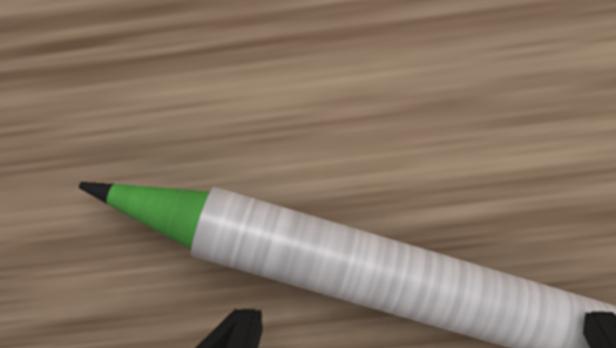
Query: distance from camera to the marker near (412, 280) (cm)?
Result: About 14.1 centimeters from the camera.
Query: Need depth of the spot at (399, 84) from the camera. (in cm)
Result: About 13.9 centimeters.
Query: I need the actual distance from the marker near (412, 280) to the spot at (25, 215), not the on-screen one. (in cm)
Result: approx 8.6 centimeters
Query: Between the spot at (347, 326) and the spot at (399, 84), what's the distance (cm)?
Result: I'd say 5.9 centimeters.
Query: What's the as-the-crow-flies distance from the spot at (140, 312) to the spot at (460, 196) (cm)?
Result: It comes to 7.9 centimeters.
